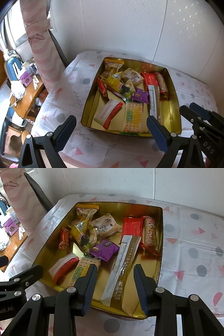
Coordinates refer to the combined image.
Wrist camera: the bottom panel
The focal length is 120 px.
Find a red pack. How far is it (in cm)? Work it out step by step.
Position in the image: (133, 227)
Edges: (122, 228), (142, 230)
Size in the image = sqrt((142 - 122)**2 + (230 - 228)**2) = 20 px
Real size ~ 5.4 cm
Depth = focal length * real size / size in the image = 120 * 5.4 / 20 = 32.4 cm
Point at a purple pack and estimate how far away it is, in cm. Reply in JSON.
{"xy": [105, 249], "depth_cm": 26.5}
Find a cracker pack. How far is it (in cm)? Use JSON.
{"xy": [79, 272], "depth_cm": 23.9}
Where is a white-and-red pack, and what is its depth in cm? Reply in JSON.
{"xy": [63, 268], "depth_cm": 26.0}
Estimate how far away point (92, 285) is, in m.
0.093
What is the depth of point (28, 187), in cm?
40.6
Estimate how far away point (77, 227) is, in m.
0.318
